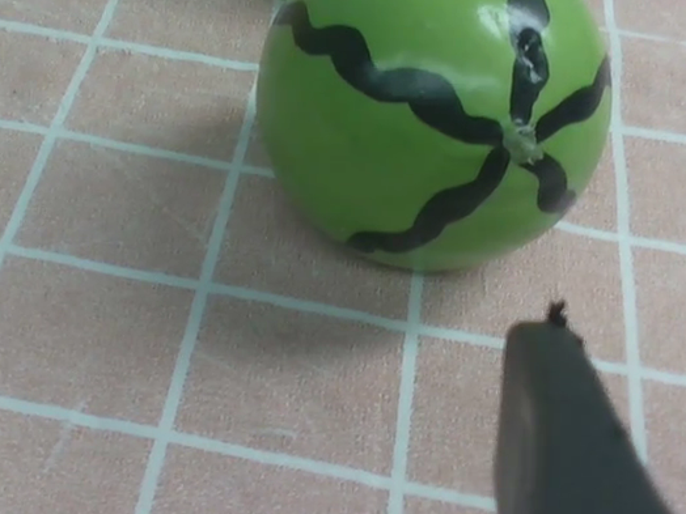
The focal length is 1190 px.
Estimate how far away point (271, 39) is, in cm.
23.1
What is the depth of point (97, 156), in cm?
27.1
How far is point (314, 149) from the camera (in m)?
0.217
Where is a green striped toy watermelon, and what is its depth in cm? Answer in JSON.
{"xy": [436, 98], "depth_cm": 20.3}
